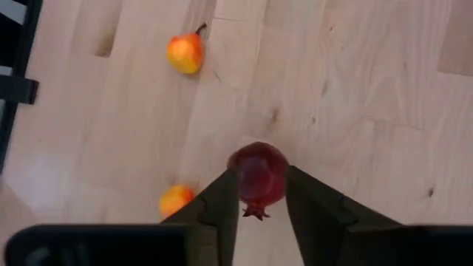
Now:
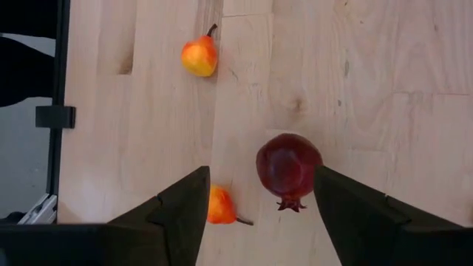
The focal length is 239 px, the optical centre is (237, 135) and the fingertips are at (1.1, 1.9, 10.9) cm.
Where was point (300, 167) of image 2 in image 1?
[270, 176]
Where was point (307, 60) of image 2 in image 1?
[289, 75]
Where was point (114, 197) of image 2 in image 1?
[70, 186]
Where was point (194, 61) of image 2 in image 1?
[178, 56]
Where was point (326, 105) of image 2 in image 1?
[301, 120]
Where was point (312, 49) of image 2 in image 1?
[296, 64]
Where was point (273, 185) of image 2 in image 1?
[241, 190]
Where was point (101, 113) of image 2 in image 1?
[68, 93]
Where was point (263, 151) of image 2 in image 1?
[236, 156]
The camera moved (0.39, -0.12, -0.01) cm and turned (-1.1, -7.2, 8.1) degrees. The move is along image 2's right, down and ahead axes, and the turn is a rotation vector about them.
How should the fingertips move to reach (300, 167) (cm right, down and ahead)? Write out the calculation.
Match in image 1: (270, 176)
Lens distortion: small
Without the rotation = (270, 176) rotated by (1.1, 7.2, -8.1) degrees = (306, 165)
Disparity in x = 306 - 300 = 6 px, too small to triangulate
Depth ≈ 15.4 cm
Right of the camera = (x - centre x) × depth / focal length = (300 - 237) × 15.4 / 239 = 4.1 cm
Down from the camera = (y - centre y) × depth / focal length = (167 - 135) × 15.4 / 239 = 2.1 cm
Offset = (right, down, depth) - fingertips = (4.1, 2.1, 15.4) - (1.1, 1.9, 10.9) = (3.0, 0.2, 4.5) cm
Between the fingers? no
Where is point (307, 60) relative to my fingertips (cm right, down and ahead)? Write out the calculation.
Match in image 1: (289, 75)
Lens distortion: small
Without the rotation = (289, 75) rotated by (1.1, 7.2, -8.1) degrees = (312, 59)
Disparity in x = 312 - 307 = 5 px, too small to triangulate
Depth ≈ 19.3 cm
Right of the camera = (x - centre x) × depth / focal length = (307 - 237) × 19.3 / 239 = 5.7 cm
Down from the camera = (y - centre y) × depth / focal length = (60 - 135) × 19.3 / 239 = -6.1 cm
Offset = (right, down, depth) - fingertips = (5.7, -6.1, 19.3) - (1.1, 1.9, 10.9) = (4.6, -8.0, 8.4) cm
Between the fingers? no
